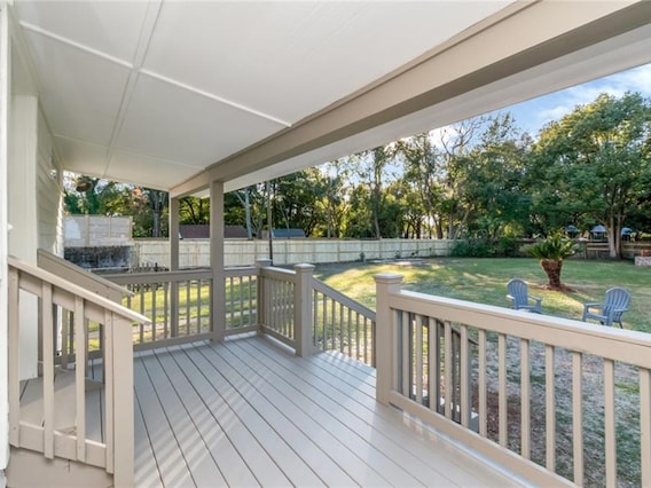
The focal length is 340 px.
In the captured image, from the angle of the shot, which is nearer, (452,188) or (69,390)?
(69,390)

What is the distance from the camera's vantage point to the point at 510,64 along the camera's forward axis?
141 cm

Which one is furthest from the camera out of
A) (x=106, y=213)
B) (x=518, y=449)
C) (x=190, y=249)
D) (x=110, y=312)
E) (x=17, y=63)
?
(x=106, y=213)

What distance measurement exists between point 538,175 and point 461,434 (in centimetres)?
2047

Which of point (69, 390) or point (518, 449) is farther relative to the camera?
point (518, 449)

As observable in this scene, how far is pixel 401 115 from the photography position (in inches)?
80.2

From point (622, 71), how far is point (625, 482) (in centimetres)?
294

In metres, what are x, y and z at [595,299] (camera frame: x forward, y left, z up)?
(8.65, -7.16, -1.47)

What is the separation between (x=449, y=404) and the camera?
2174 mm

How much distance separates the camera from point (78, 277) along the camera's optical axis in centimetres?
286

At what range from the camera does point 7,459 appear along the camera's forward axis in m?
1.63

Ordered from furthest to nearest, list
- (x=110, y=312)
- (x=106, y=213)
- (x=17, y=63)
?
(x=106, y=213)
(x=17, y=63)
(x=110, y=312)

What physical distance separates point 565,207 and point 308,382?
18934 mm

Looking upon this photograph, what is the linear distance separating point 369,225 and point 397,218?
243 cm

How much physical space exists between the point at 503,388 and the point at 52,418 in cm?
232

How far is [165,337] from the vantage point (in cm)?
417

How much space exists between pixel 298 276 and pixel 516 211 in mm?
19732

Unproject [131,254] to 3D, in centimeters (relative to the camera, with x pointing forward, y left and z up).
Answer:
(1339, 747, -41)

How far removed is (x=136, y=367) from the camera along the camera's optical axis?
3.57 meters

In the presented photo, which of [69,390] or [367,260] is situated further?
[367,260]

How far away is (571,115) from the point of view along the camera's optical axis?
16.8 m

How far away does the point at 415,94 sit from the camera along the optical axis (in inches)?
69.1

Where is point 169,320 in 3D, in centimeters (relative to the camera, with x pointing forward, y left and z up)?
(469, 211, -103)
